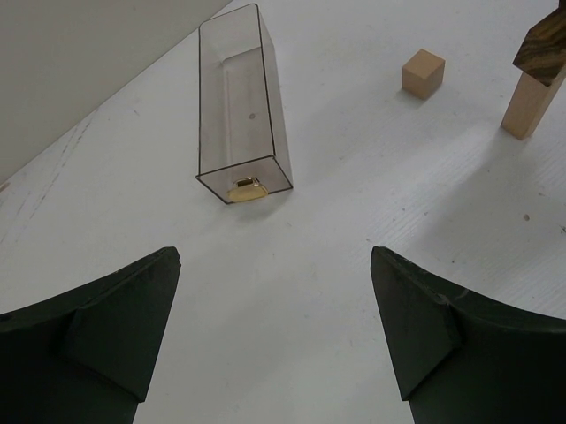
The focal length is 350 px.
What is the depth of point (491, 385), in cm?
6.3
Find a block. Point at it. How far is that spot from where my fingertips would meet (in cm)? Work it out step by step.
Where the fingertips would meet: pixel (271, 254), depth ≈ 14.9 cm
Block: pixel (423, 71), depth ≈ 33.7 cm
Forward = object depth - fingertip depth = 33.7 - 14.9 = 18.8 cm
Right of the fingertips ≈ 14.1 cm
Down from the fingertips ≈ -16.0 cm
Distance = √(forward² + right² + down²) = √(18.8² + 14.1² + (-16.0)²) = 28.4 cm
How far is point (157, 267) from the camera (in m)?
0.13
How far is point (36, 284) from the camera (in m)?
0.43
